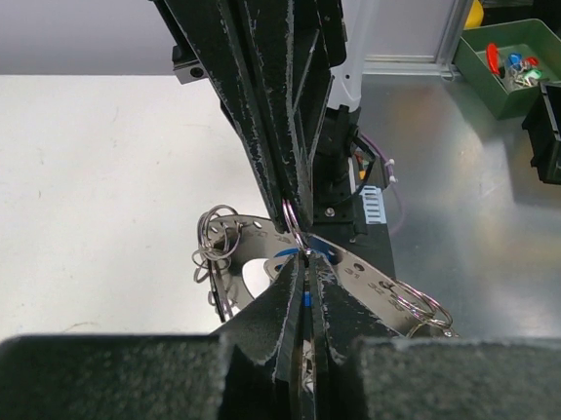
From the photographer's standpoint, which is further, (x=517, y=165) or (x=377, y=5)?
(x=517, y=165)

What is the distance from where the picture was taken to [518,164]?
2.205 feet

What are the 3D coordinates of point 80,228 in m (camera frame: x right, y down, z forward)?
(-0.278, 0.026, 0.613)

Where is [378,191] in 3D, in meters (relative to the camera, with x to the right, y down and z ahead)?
(0.150, -0.028, 0.638)

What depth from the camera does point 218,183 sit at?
0.655 metres

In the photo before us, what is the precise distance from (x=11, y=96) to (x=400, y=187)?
2.272 feet

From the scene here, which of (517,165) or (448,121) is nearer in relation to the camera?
(517,165)

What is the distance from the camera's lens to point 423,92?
2.561 ft

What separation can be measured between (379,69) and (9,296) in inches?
27.93

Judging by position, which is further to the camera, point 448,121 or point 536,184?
point 448,121

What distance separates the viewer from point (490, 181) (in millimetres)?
653

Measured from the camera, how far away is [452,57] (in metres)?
0.810

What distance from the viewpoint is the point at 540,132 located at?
2.146 feet

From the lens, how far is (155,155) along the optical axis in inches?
27.24

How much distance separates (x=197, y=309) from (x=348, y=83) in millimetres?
338

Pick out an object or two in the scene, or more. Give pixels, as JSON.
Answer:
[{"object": "blue key", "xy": [309, 300]}, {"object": "keyring", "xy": [379, 287]}]

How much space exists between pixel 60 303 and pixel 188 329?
0.168m

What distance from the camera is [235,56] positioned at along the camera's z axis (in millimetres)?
132
